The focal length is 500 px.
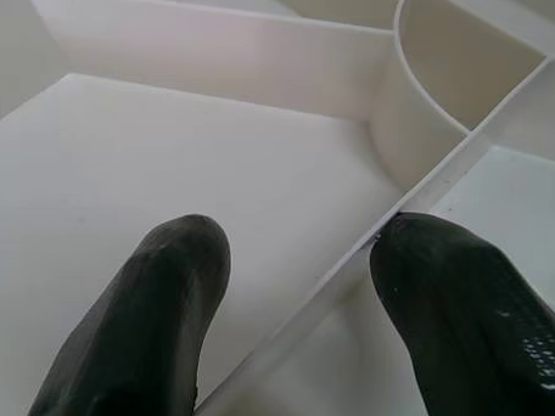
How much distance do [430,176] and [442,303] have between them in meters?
0.053

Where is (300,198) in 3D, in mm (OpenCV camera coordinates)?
(6, -3, 141)

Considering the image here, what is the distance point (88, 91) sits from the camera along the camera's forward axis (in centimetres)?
16.9

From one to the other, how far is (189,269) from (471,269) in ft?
0.135

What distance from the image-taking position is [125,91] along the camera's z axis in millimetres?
168

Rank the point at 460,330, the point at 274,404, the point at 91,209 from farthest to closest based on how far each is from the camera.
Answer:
1. the point at 91,209
2. the point at 274,404
3. the point at 460,330

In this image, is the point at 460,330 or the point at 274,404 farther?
the point at 274,404

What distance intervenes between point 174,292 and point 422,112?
92mm

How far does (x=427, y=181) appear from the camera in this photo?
11.9 centimetres

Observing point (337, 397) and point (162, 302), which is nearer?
point (162, 302)

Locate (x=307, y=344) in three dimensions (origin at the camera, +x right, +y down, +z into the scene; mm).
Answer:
(6, 30, 109)

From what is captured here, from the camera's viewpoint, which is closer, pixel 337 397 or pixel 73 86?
pixel 337 397

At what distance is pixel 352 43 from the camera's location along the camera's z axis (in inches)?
5.90

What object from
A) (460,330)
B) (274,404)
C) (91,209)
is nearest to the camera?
(460,330)

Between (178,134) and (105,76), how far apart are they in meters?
0.039

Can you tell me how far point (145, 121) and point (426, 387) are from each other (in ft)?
0.395

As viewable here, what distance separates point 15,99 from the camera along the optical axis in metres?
0.163

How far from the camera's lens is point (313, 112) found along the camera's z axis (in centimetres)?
15.7

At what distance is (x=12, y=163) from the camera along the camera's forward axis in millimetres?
153

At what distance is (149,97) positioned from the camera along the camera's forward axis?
0.167 metres

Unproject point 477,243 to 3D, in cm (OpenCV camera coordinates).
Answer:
(3.0, 0.5, 7.5)

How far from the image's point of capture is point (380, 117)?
14.8 cm
